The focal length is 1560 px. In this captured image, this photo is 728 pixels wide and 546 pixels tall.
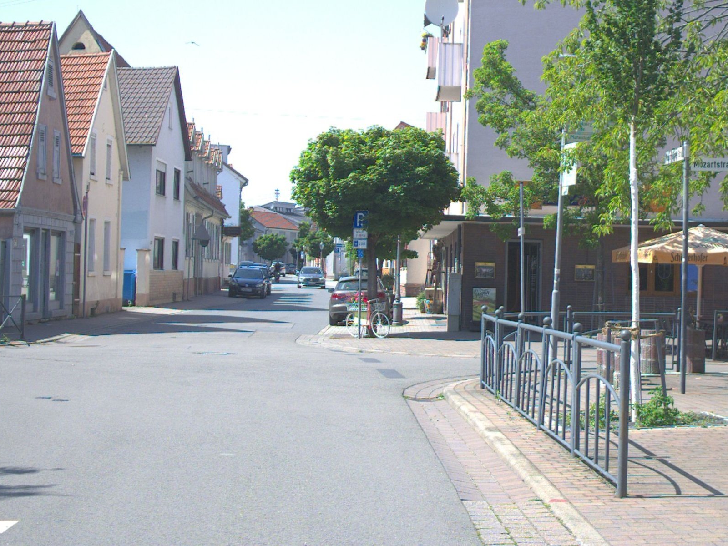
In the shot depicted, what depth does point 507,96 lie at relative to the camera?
112ft

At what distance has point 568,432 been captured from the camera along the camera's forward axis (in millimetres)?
13522

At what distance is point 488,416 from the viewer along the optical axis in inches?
611

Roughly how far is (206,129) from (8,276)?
1310 inches

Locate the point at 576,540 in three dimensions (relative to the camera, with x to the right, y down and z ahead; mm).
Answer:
(1156, 1450, 8488)

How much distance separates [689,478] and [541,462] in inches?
52.1

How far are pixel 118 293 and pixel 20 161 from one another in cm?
1082

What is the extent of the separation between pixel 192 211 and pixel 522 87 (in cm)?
3101

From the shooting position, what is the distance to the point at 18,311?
36456 mm

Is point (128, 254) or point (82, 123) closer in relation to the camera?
point (82, 123)

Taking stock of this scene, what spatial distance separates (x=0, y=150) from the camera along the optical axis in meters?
37.9

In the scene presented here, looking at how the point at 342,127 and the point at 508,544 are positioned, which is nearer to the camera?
the point at 508,544

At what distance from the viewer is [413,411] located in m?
17.2

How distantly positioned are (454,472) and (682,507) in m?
2.43

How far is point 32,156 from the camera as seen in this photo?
37.5 m

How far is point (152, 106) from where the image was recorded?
58.3 metres

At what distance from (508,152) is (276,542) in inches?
1249

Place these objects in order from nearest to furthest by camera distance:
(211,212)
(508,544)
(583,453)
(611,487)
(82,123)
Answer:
1. (508,544)
2. (611,487)
3. (583,453)
4. (82,123)
5. (211,212)

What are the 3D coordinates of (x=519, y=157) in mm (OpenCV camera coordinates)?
(3933, -2900, 39406)

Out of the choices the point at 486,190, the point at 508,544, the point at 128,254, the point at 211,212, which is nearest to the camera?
the point at 508,544

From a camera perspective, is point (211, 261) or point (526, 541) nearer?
point (526, 541)

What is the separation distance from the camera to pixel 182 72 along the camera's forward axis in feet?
198

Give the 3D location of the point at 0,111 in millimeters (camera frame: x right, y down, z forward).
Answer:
(-8993, -3975, 38623)
